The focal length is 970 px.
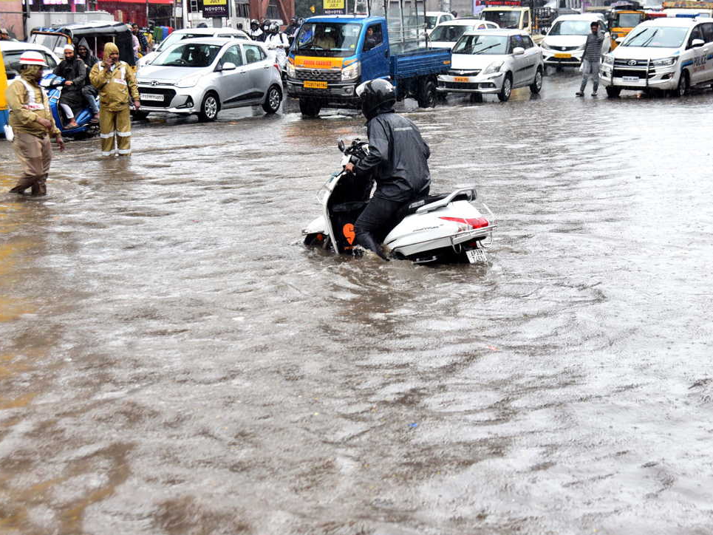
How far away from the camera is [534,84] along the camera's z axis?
25.6m

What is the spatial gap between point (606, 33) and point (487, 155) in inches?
430

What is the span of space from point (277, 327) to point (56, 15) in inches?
1177

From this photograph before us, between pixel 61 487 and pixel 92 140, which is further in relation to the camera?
pixel 92 140

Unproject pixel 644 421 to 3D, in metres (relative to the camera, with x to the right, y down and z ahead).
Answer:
(1.39, 0.74, 4.68)

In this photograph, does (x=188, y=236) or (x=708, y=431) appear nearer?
(x=708, y=431)

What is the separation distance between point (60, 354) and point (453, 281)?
9.76 ft

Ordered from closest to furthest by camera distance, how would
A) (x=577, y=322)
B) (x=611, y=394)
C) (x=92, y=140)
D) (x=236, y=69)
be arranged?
(x=611, y=394) < (x=577, y=322) < (x=92, y=140) < (x=236, y=69)

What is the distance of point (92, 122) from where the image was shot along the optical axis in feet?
54.2

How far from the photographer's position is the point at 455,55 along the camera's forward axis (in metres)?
24.1

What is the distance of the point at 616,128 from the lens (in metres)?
17.4

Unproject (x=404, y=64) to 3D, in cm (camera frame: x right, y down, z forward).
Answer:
(106, -445, 2146)

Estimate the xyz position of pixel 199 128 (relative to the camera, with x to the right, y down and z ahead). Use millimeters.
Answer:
(-2932, -2593, 18295)

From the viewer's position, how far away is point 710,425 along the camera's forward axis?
4.64 meters

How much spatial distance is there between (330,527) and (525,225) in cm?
614

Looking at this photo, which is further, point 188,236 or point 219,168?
point 219,168

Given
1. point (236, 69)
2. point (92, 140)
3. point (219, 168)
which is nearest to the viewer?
point (219, 168)

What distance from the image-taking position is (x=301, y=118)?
806 inches

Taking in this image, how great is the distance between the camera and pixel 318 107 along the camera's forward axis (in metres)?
20.4

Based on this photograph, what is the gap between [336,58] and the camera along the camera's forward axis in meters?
19.6

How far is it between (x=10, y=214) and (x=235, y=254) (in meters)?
3.17

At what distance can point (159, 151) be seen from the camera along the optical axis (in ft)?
50.1

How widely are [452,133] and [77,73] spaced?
6.42 m
